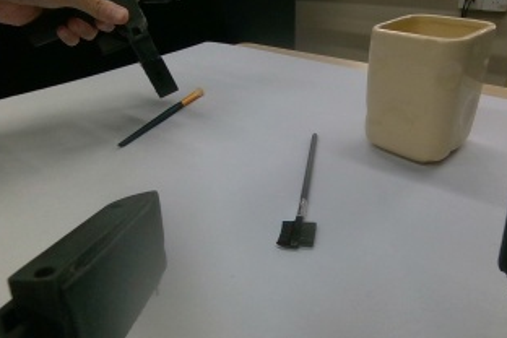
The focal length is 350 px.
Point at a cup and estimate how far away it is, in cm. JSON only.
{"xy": [428, 47], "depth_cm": 26.1}
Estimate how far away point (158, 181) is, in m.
0.316
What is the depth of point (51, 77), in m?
0.806
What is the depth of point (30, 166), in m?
0.346
